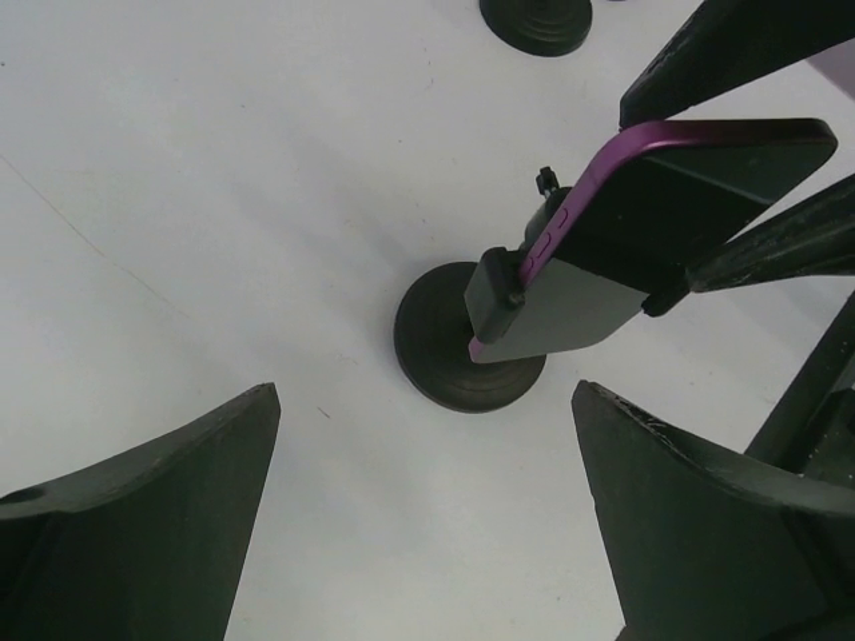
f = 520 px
1. my fingertips and the phone: how far apart? Answer in centimeters. Number only.
8.8
2. How far from the tips of my gripper is the black round disc at x=434, y=333? Answer in centimeters. Number only.
22.1
